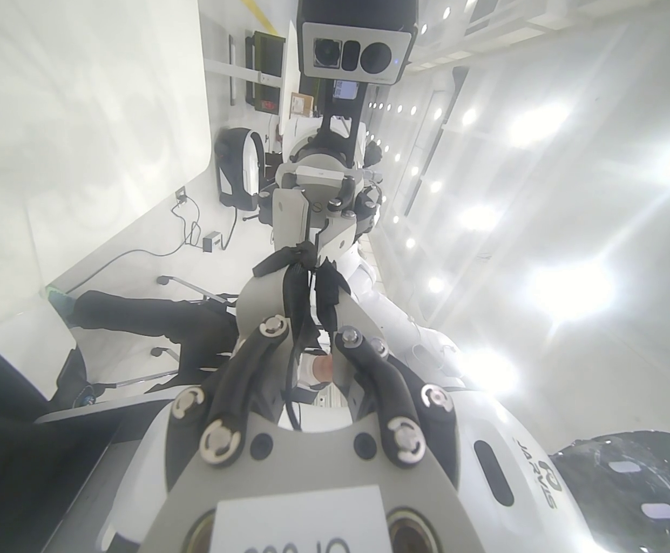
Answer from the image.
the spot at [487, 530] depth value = 0.299 meters
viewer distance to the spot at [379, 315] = 0.553 meters
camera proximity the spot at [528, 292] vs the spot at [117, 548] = The spot at [117, 548]
